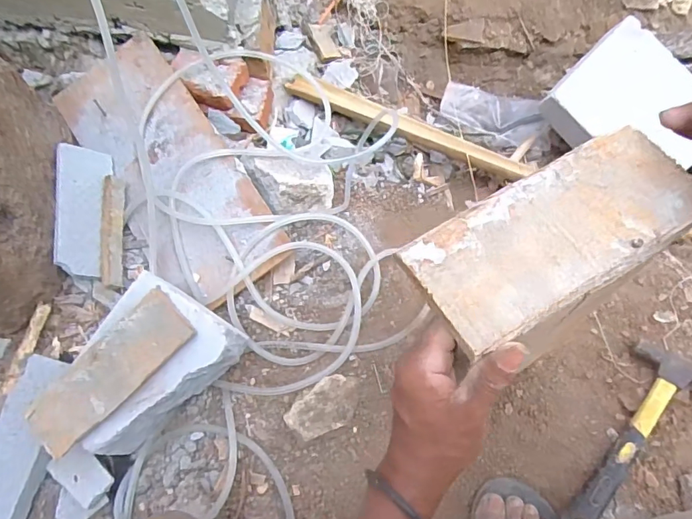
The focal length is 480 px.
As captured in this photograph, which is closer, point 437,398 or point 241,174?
point 437,398

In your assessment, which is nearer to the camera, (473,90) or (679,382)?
(679,382)

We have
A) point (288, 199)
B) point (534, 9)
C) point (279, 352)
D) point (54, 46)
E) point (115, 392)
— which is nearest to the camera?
point (115, 392)

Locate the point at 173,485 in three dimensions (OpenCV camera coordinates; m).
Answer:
(-0.207, 0.271, 0.577)

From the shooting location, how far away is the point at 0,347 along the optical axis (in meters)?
0.65

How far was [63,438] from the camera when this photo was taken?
0.53 metres

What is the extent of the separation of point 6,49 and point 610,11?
109.5 centimetres

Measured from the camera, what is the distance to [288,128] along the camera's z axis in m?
0.81

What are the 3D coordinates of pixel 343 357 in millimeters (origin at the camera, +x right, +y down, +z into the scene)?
(-3, 129, 633)

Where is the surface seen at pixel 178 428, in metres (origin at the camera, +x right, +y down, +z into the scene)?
(-0.215, 0.217, 0.617)

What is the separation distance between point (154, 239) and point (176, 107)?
210mm

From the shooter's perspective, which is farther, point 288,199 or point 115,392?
point 288,199

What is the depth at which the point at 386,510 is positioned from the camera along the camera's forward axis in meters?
0.31

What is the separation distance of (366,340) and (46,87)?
27.62 inches

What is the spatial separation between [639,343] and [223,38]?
72.2cm

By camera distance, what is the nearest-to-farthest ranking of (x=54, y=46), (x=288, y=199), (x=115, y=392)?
(x=115, y=392) → (x=288, y=199) → (x=54, y=46)

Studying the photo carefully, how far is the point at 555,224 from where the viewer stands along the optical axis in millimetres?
325

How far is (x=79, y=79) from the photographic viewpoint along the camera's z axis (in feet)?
2.52

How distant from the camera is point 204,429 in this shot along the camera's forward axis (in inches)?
23.98

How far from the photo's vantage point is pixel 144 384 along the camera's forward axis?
0.55m

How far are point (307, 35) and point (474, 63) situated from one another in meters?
0.35

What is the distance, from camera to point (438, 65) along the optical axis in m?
1.01

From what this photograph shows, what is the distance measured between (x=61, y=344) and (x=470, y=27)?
2.973ft
